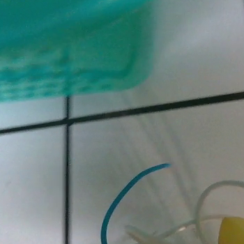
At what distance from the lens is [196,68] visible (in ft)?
0.456

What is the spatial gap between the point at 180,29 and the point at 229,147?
0.066 metres

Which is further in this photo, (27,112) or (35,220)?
(27,112)

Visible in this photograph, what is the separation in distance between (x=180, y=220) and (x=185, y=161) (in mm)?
26

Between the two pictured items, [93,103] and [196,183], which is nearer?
[196,183]

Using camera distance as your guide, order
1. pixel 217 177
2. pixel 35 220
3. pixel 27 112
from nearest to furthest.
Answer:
pixel 217 177, pixel 35 220, pixel 27 112

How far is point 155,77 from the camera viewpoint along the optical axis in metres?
0.144

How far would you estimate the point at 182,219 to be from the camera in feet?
0.400

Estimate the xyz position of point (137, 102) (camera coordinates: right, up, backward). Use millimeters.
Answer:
(8, 10, -144)

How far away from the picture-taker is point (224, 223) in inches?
3.59

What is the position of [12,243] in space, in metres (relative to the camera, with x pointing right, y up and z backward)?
(-0.060, -0.066, -0.143)

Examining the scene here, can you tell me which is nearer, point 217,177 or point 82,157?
point 217,177

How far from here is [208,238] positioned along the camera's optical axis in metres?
0.117

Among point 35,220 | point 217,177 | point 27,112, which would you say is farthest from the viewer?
point 27,112

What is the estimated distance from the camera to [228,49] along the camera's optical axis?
0.449ft

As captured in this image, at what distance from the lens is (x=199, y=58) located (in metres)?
0.140

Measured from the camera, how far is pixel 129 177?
13.4cm

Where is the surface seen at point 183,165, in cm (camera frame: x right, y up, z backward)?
(2.8, -2.0, -12.8)

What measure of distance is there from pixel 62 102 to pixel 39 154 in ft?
0.107

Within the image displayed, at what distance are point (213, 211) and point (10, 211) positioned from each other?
0.107m

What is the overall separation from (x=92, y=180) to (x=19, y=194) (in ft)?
0.150

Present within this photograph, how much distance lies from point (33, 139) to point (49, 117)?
0.016m

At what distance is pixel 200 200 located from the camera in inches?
4.79
